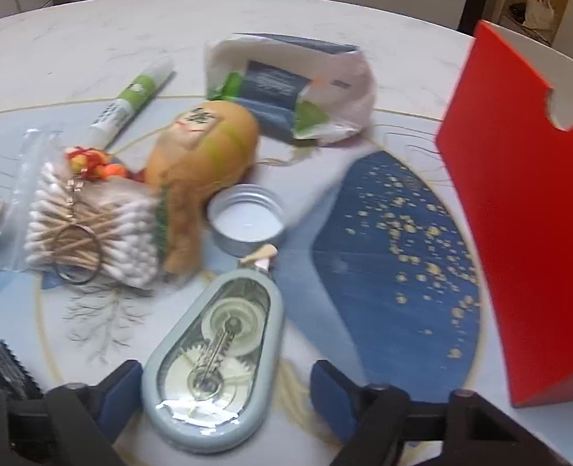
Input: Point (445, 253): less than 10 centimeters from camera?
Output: No
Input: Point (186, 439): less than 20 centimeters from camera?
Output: Yes
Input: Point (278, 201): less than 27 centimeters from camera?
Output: Yes
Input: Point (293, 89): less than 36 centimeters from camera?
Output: Yes
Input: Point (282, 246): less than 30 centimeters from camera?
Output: Yes
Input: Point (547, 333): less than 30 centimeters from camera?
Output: Yes
